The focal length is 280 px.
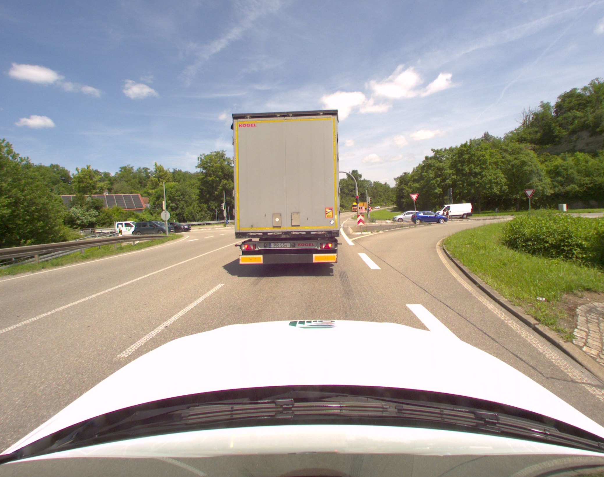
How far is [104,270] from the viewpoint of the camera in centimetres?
877

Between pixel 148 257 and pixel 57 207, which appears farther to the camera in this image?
pixel 57 207

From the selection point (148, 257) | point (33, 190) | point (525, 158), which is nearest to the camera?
point (148, 257)

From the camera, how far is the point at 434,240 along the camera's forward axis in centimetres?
1472

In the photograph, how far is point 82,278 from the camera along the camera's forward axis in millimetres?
7645

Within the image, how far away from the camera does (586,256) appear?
20.7 ft

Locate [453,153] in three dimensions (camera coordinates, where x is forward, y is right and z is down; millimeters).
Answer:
(52992, 29417, -16308)

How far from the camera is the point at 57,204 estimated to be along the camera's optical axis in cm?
1850

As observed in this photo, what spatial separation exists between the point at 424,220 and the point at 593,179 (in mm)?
49244

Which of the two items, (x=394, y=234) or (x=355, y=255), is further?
(x=394, y=234)

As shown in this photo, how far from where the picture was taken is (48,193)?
18285 millimetres

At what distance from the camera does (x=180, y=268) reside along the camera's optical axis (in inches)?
342

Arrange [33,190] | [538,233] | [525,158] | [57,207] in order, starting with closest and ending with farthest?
[538,233], [33,190], [57,207], [525,158]

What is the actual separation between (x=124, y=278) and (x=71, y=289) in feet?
4.16

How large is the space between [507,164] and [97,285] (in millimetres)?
56565

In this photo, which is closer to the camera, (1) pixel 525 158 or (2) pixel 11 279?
(2) pixel 11 279

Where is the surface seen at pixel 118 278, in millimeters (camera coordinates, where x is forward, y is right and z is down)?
(7371, -4633, 962)

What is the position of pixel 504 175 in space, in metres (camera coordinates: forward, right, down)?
(43.61, 32.33, -9.91)

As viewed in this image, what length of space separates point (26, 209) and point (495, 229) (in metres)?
28.1

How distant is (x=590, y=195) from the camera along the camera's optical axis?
52274mm

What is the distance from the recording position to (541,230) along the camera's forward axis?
8.74 m

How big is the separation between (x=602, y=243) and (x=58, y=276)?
527 inches

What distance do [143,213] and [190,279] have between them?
61383mm
